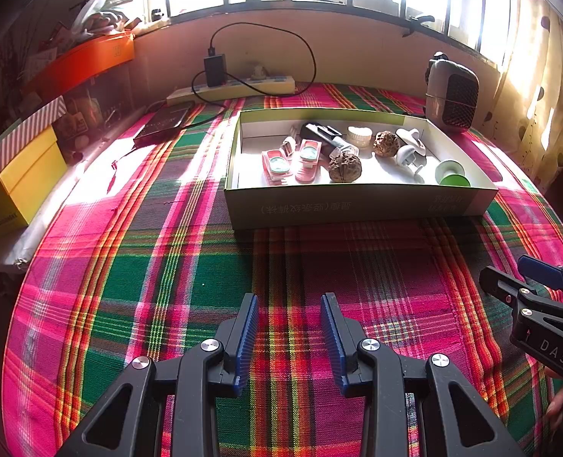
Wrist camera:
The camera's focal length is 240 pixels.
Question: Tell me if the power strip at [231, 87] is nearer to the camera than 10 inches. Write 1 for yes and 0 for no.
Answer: 0

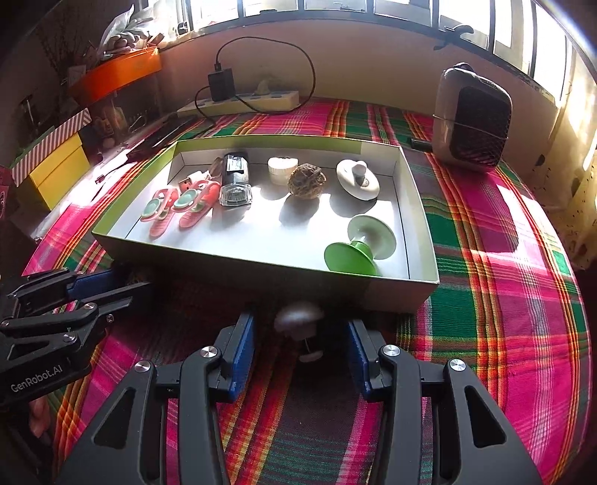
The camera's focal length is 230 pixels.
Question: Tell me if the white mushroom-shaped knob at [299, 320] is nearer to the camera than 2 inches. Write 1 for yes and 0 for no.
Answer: 0

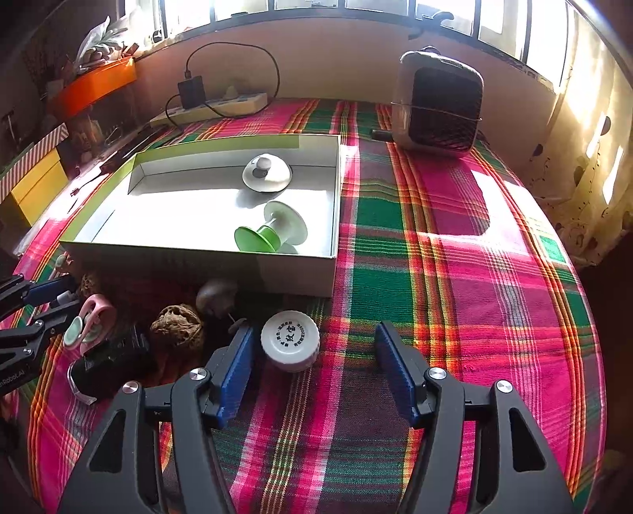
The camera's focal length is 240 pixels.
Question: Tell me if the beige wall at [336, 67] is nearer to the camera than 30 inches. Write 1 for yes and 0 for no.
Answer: 1

